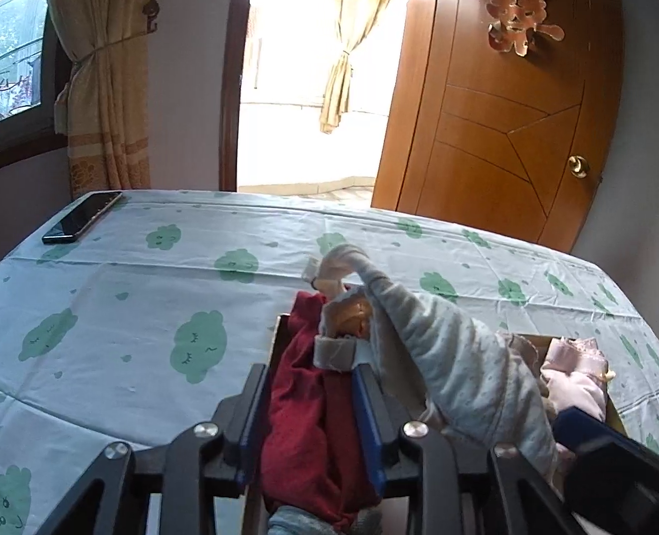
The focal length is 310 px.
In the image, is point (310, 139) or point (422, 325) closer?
point (422, 325)

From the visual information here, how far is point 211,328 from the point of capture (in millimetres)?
221

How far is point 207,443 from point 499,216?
1.07 m

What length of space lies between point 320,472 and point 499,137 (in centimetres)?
107.8

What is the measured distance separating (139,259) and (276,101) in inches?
98.90

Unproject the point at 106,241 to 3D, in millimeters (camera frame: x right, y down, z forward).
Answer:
(-271, -39, 300)

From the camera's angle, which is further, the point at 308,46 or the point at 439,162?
the point at 308,46

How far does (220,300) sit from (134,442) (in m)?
0.14

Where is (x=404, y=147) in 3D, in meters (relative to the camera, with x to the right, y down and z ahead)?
(0.339, -0.545, 1.277)

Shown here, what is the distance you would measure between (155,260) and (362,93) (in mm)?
2833

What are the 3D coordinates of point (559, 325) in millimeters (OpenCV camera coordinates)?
(296, 64, 303)

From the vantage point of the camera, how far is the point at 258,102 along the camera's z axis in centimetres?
226.4

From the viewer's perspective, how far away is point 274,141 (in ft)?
8.22

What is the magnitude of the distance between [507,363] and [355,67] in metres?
2.95

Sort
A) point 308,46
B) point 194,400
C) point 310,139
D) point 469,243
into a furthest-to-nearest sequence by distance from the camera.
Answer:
point 310,139
point 308,46
point 469,243
point 194,400

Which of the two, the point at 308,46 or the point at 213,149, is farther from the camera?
the point at 308,46

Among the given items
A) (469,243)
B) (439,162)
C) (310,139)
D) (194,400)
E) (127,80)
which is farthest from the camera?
(310,139)

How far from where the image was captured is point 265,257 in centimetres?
31.4

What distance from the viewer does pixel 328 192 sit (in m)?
3.02

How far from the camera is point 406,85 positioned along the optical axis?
3.855 ft

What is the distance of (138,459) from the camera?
0.185 feet

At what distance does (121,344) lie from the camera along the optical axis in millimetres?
187

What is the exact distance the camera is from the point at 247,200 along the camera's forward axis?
0.44 metres
